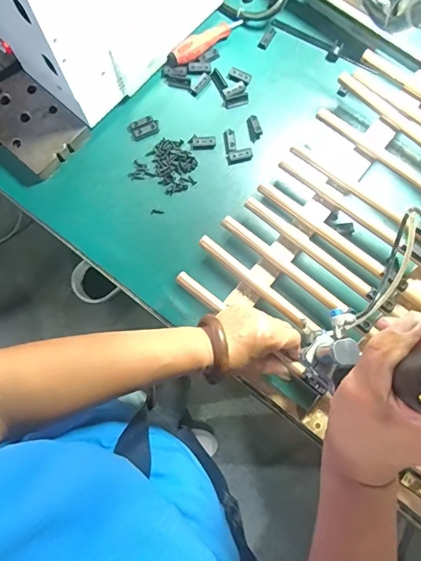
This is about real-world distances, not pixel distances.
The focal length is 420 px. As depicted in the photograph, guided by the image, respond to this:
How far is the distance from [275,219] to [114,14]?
0.328 meters

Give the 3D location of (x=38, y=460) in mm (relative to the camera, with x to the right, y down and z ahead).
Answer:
(-114, 120, 277)

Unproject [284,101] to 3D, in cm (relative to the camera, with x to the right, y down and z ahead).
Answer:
(11.4, -27.5, 63.9)

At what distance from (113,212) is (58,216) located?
0.080m

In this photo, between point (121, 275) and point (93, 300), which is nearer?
point (121, 275)

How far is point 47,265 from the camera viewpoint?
1444 millimetres

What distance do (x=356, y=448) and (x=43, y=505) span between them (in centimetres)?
18.6

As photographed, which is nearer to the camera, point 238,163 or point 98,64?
point 98,64

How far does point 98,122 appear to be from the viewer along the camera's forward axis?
625mm

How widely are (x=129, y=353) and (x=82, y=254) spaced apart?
0.854 ft

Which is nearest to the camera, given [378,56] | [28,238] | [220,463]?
[378,56]

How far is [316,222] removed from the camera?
0.559 meters

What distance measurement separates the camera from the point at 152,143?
0.634 m

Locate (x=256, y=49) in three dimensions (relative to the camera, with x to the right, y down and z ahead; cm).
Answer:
(7.4, -37.0, 66.7)

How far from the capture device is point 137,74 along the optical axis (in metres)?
0.632

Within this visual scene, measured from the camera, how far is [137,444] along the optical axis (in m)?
0.364

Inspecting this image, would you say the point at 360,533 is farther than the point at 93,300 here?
No

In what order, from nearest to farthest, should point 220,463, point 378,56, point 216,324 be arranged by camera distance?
1. point 216,324
2. point 378,56
3. point 220,463

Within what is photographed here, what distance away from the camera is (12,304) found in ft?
4.737

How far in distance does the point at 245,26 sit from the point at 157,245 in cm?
38.9

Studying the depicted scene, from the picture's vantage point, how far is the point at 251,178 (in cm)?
62.1

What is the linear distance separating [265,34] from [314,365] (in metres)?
0.567

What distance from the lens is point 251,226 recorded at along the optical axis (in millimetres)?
615
